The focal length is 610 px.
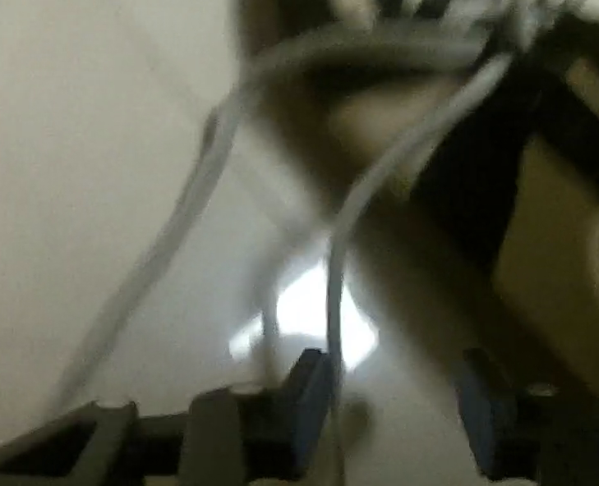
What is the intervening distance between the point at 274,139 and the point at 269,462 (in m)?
0.135

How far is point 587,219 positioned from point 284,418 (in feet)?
0.308

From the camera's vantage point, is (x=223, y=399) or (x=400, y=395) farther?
(x=400, y=395)

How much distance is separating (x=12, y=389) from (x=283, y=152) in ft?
0.391

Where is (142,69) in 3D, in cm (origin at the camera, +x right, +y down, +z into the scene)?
(-5.6, -6.0, 20.6)

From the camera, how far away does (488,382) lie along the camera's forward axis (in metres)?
0.116

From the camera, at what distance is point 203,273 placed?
19.3cm

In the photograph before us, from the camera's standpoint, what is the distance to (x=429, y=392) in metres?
0.202

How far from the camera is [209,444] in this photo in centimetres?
8.7

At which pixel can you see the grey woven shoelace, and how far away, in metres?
(441, 118), 0.163 metres

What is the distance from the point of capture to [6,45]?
195 millimetres

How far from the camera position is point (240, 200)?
20.3 centimetres

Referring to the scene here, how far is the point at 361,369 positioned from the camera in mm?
198

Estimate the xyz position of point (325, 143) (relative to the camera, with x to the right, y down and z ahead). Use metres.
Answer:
(0.009, -0.035, 0.212)

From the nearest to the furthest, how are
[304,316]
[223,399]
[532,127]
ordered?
[223,399]
[532,127]
[304,316]

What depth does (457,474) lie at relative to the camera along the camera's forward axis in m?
0.196

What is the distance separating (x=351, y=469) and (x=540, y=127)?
0.394 feet

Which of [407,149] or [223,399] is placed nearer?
[223,399]
